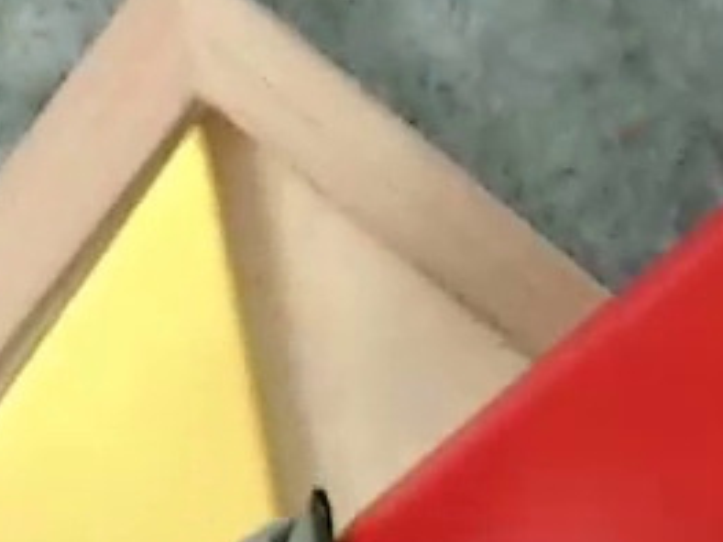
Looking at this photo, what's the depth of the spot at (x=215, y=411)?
12.8 cm
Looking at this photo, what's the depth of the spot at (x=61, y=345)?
12.4 cm
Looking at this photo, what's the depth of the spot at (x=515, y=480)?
11.0 cm
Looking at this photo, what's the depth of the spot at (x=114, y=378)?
12.5 cm
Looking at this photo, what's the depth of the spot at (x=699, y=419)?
10.7 cm
